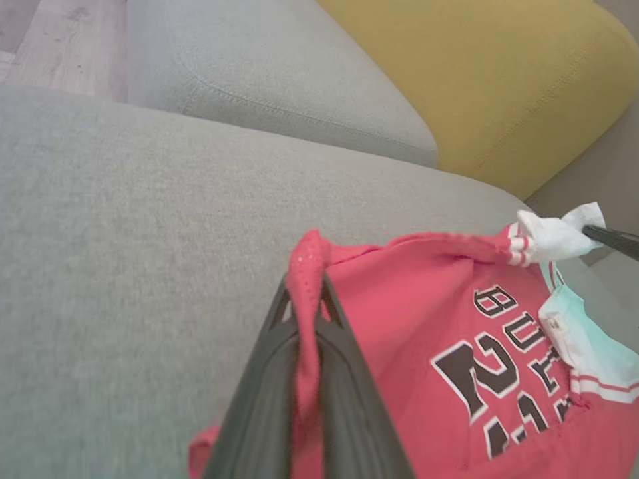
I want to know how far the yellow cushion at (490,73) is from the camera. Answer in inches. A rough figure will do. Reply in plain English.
Relative to the camera, the yellow cushion at (490,73) sits at a depth of 27 inches.
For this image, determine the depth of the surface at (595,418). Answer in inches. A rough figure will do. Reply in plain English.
The surface at (595,418) is at a depth of 9 inches.
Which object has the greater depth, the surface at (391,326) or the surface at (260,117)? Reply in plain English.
Of the two, the surface at (391,326) and the surface at (260,117), the farther is the surface at (260,117).
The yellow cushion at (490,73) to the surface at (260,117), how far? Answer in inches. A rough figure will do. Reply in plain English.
Straight-line distance, the yellow cushion at (490,73) to the surface at (260,117): 20 inches.
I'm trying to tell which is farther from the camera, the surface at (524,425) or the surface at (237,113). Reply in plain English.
When the surface at (524,425) and the surface at (237,113) are compared by camera distance, the farther is the surface at (237,113).
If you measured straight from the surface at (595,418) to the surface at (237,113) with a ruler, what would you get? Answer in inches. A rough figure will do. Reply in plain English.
The distance of the surface at (595,418) from the surface at (237,113) is about 19 inches.
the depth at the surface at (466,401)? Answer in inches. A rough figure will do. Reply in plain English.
From the lens, the surface at (466,401) is about 7 inches away.
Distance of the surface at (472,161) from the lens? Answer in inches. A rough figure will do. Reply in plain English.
The surface at (472,161) appears at a camera distance of 28 inches.
